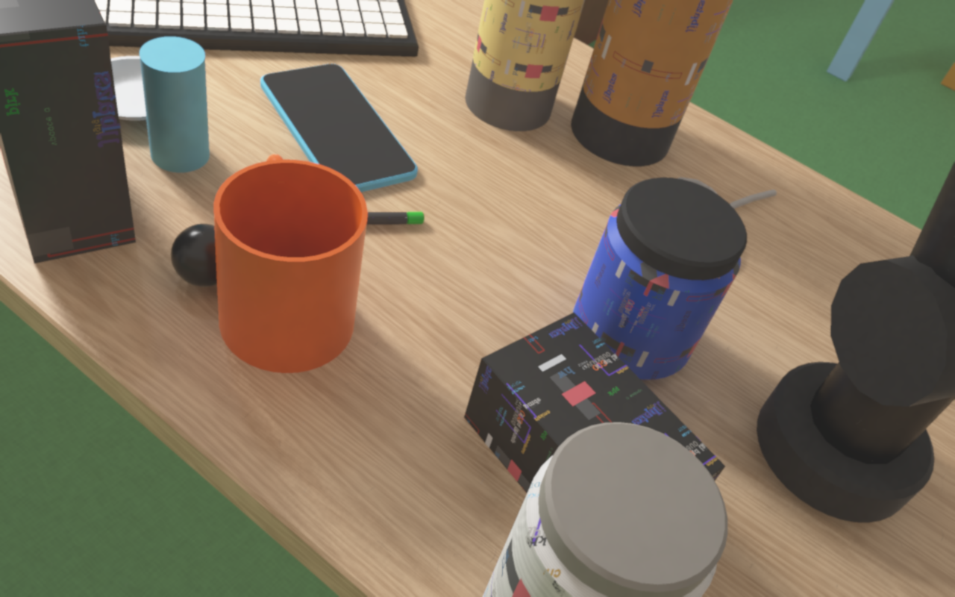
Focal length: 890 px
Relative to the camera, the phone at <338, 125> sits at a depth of 68.9 cm.
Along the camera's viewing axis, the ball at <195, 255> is 53.8 cm out.
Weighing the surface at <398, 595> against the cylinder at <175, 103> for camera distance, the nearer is the surface at <398, 595>.
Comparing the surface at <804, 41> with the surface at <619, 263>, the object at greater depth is the surface at <804, 41>.
